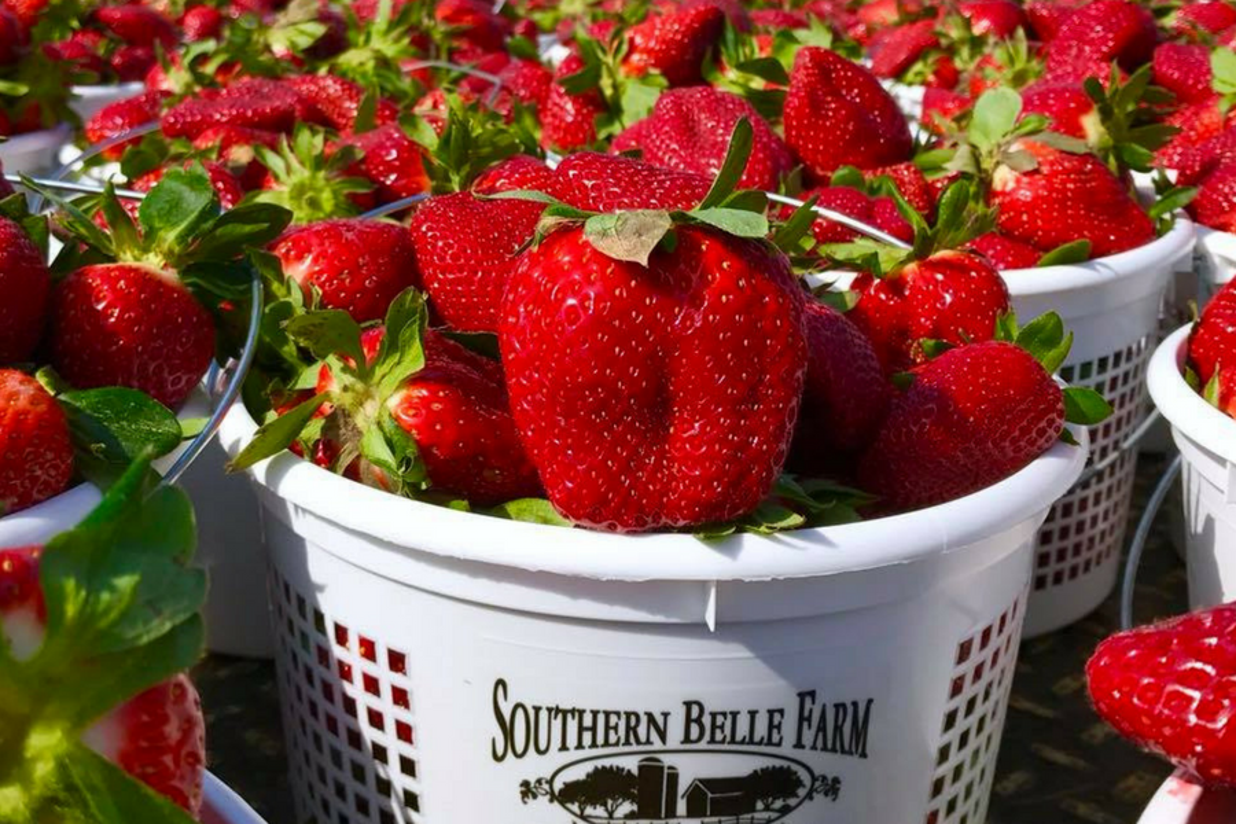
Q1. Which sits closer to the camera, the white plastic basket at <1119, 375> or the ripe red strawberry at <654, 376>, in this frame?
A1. the ripe red strawberry

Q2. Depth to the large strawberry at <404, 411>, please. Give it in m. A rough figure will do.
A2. 0.51 m

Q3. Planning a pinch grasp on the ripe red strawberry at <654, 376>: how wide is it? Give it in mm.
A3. 65 mm

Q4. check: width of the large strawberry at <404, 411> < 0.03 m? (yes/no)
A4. no

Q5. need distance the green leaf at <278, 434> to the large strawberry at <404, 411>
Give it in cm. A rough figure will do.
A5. 3 cm

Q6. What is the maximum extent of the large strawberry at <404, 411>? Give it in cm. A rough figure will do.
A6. 7 cm

